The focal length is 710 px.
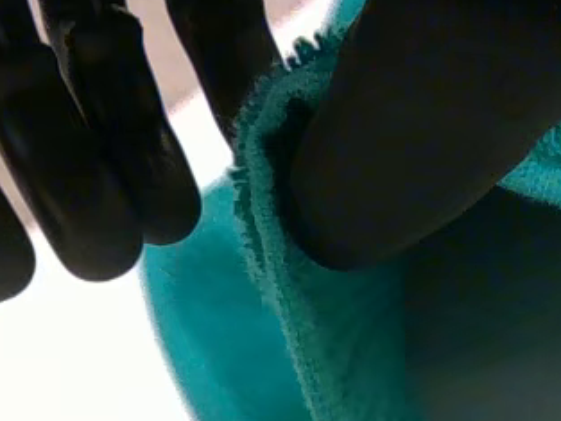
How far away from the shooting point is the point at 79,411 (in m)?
0.309

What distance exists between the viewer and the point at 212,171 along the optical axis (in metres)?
0.518

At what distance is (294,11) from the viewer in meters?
0.893

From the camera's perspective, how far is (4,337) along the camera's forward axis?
43.9 centimetres

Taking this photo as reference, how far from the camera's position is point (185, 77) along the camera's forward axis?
2.579 ft

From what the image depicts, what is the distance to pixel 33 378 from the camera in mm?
362

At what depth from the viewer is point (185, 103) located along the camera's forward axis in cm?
78.2

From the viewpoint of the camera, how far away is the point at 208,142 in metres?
0.590

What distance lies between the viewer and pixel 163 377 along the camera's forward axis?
0.301 m
